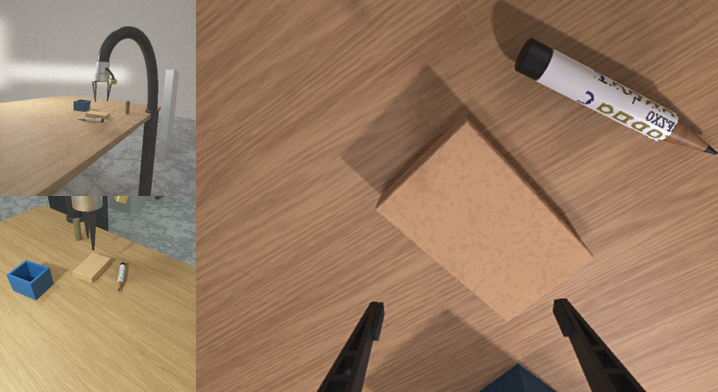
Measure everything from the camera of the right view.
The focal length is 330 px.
From the viewpoint of this shot, is the marker at <604, 96> under 0.29 m away?
A: No
B: Yes
=> B: Yes
I want to know how far the marker at <604, 96> is from the box at <483, 222>.
A: 0.096 m
B: 0.050 m
=> A: 0.096 m
At what distance from the camera does the box at <483, 222> appear?
A: 0.201 m
B: 0.436 m
=> A: 0.201 m
Is it the point at <199, 250> or the point at <314, 371> that's farther from the camera?
A: the point at <199, 250>
B: the point at <314, 371>
=> B: the point at <314, 371>
what depth is the point at <462, 186> at
A: 0.191 m
B: 0.326 m
=> A: 0.191 m
depth from camera for the point at <655, 14>
A: 0.122 m
B: 0.182 m
=> B: 0.182 m
What's the distance to the point at <339, 209> from the camera position?
A: 0.577 m
B: 0.219 m
C: 0.355 m
D: 0.135 m
=> B: 0.219 m
